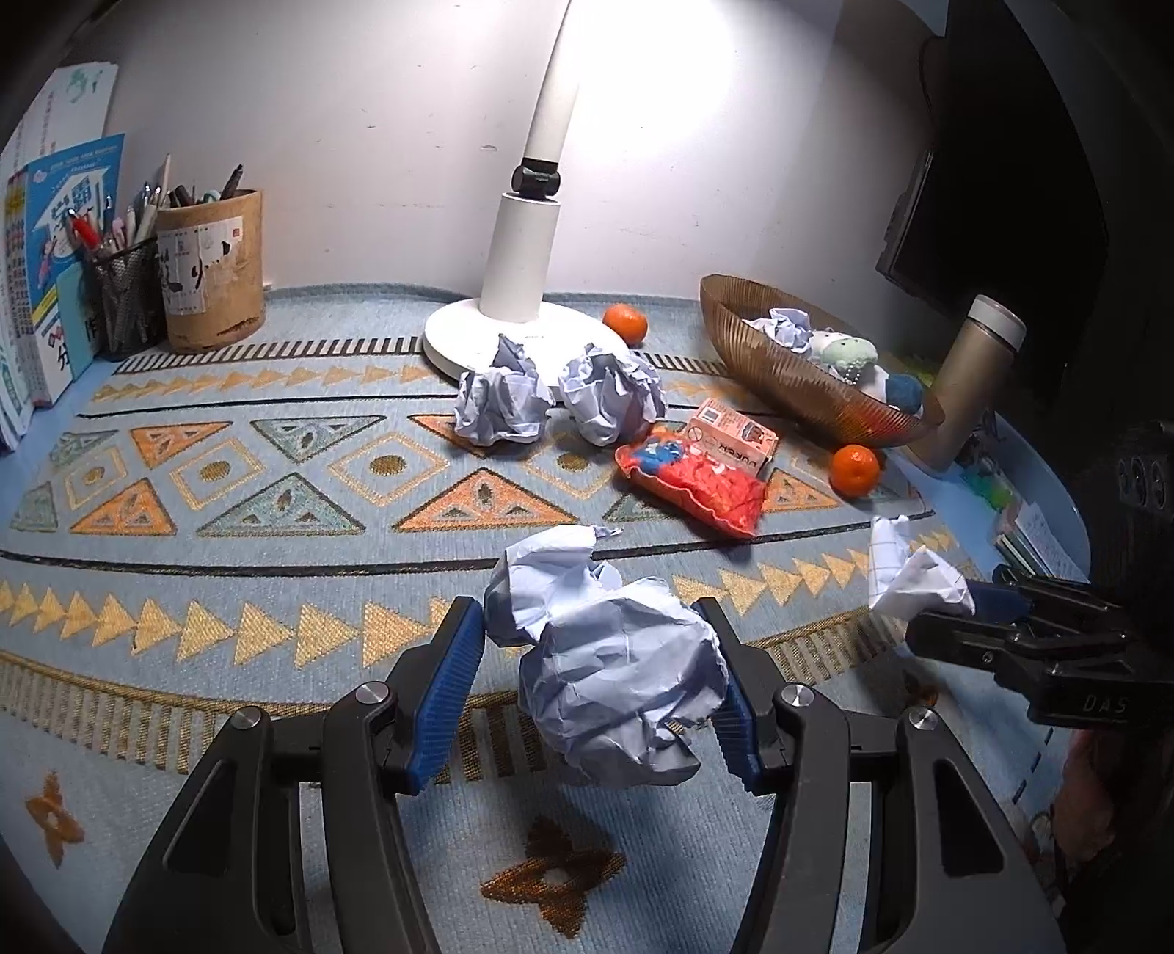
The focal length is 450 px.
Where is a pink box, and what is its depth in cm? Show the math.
Location: (734, 441)
Edges: (693, 416), (772, 462)
Span in the image = sqrt((772 - 693)^2 + (462 - 416)^2) = 91 px
Physical span ≈ 5.9 cm
Depth = focal length * physical span / span in the image = 450 * 5.9 / 91 = 29.2 cm
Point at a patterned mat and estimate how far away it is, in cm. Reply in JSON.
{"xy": [221, 529], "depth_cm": 15.9}
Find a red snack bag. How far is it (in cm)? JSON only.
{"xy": [698, 481], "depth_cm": 23.2}
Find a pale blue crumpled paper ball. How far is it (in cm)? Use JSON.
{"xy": [610, 661], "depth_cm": 9.0}
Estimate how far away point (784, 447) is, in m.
0.330
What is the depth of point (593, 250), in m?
0.392
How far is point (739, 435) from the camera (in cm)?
27.9
